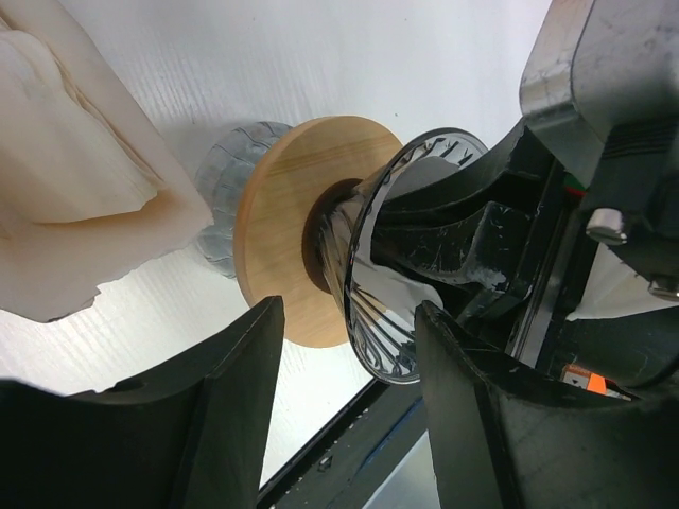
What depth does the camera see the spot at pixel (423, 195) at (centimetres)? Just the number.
16.0

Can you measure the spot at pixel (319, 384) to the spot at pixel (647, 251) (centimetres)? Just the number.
34.7

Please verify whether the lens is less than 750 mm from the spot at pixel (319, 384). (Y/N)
Y

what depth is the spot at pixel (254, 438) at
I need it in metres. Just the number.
0.105

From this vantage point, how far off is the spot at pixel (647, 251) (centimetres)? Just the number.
6.4

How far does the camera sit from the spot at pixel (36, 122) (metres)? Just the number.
0.120

